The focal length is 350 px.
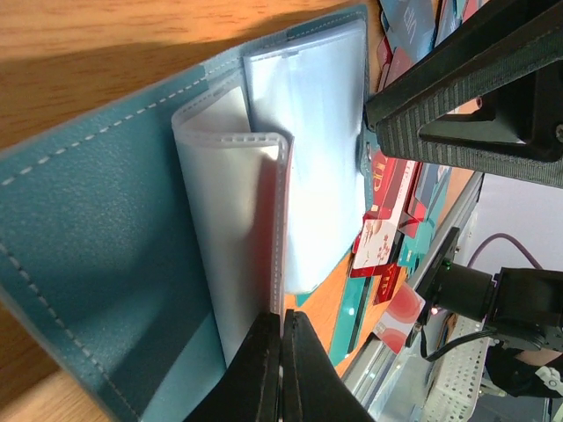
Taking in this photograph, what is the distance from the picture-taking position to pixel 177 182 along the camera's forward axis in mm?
87

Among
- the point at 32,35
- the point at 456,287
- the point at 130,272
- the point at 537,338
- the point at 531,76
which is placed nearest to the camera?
the point at 32,35

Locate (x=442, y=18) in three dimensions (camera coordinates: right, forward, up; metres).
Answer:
(0.109, 0.226, 0.126)

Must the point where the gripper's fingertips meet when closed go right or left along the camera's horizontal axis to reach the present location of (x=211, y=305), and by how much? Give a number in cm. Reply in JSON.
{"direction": "left", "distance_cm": 2.2}

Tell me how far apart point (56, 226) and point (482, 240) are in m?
0.818

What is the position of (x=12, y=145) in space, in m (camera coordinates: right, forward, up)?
(-0.049, 0.063, 0.012)

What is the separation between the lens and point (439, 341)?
690 millimetres

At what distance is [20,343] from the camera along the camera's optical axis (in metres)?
0.072

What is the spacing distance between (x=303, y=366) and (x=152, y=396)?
0.059 m

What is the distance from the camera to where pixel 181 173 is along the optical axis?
88 mm

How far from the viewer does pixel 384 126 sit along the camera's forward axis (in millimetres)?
135

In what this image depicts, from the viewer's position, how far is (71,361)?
0.255 ft

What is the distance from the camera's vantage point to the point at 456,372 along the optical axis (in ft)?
2.601

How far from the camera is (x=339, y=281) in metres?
0.208

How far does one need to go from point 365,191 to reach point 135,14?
133 mm

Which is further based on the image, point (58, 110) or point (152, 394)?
point (152, 394)

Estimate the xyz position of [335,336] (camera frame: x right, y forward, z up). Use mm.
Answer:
(38, 228, -85)

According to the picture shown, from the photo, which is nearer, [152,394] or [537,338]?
[152,394]

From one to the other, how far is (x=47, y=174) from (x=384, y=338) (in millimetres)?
337

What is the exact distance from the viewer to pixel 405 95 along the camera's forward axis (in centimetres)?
15.7

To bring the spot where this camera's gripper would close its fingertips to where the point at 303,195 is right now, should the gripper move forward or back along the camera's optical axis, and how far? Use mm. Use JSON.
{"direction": "forward", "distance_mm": 32}

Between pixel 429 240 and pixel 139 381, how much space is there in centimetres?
36.2

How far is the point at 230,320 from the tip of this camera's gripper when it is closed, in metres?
0.017

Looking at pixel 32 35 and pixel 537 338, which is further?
pixel 537 338

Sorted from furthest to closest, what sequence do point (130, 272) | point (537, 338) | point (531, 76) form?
point (537, 338), point (531, 76), point (130, 272)

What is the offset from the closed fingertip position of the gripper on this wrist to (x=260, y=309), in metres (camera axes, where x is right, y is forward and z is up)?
(-0.006, 0.004, 0.004)
